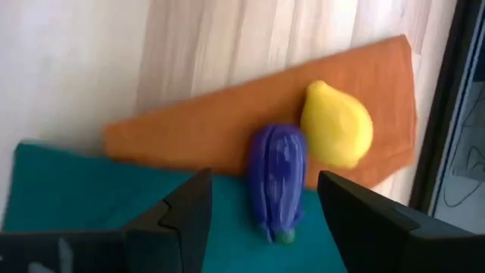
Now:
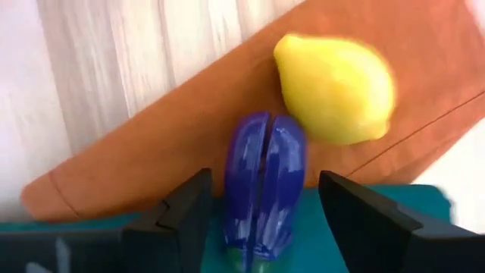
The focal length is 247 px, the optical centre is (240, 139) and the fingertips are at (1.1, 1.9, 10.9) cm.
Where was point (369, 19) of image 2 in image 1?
[364, 85]
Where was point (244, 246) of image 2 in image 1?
[264, 223]
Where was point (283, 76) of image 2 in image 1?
[307, 107]
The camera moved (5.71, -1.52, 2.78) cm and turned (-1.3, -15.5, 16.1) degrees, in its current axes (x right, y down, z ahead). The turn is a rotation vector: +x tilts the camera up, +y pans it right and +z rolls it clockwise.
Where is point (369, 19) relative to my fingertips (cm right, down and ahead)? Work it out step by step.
Match in image 1: (364, 85)
Lens distortion: small
Without the rotation = (364, 85) rotated by (1.3, 15.5, -16.1) degrees = (437, 19)
Parallax in x = 437 - 369 = 68 px
Pixels from centre = 437 - 240 = 197 px
Depth = (focal length × move right - pixels from centre × move ahead) / parallax = (247 × 5.71 - 197 × 2.78) / 68 = (1410.37 - 547.66) / 68 = 862.71 / 68 = 12.7 cm
Right of the camera = (x - centre x) × depth / focal length = (369 - 240) × 12.7 / 247 = 6.6 cm
Down from the camera = (y - centre y) × depth / focal length = (19 - 139) × 12.7 / 247 = -6.2 cm
From the fingertips = (right, down, depth) - fingertips = (6.6, -6.2, 12.7) - (1.1, 1.9, 10.9) = (5.5, -8.1, 1.8) cm
Between the fingers? no
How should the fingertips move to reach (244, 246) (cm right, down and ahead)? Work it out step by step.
Match in image 1: (264, 223)
Lens distortion: small
Without the rotation = (264, 223) rotated by (1.3, 15.5, -16.1) degrees = (358, 203)
Parallax in x = 358 - 244 = 114 px
Pixels from centre = 358 - 240 = 118 px
Depth = (focal length × move right - pixels from centre × move ahead) / parallax = (247 × 5.71 - 118 × 2.78) / 114 = (1410.37 - 328.04) / 114 = 1082.33 / 114 = 9.5 cm
Right of the camera = (x - centre x) × depth / focal length = (244 - 240) × 9.5 / 247 = 0.2 cm
Down from the camera = (y - centre y) × depth / focal length = (246 - 139) × 9.5 / 247 = 4.1 cm
From the fingertips = (right, down, depth) - fingertips = (0.2, 4.1, 9.5) - (1.1, 1.9, 10.9) = (-0.9, 2.2, -1.4) cm
Between the fingers? maybe
